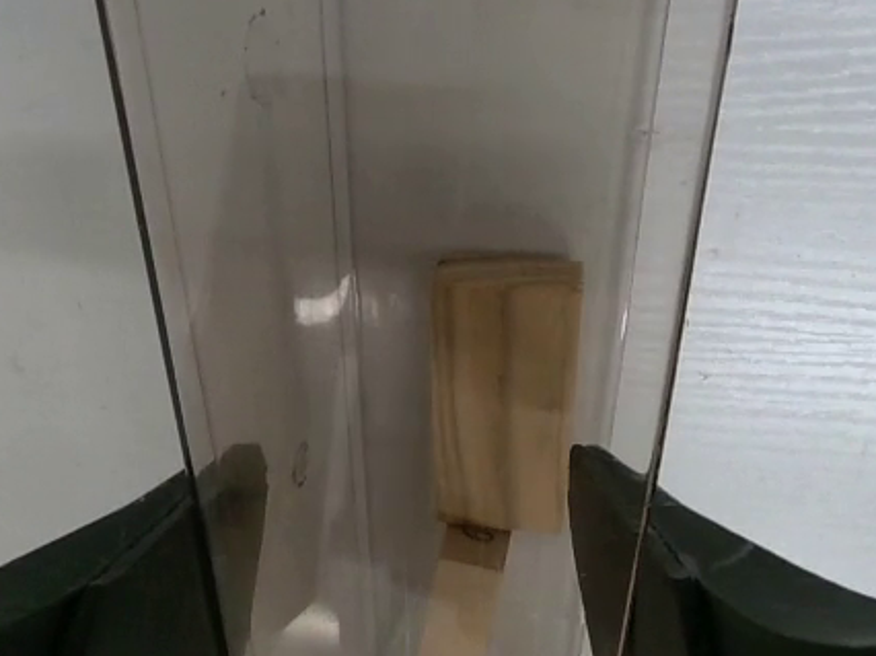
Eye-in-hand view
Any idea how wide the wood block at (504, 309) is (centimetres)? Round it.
Approx. 3 centimetres
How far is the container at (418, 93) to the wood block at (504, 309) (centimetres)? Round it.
Approx. 4 centimetres
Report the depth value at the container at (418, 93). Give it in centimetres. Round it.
Approx. 15 centimetres
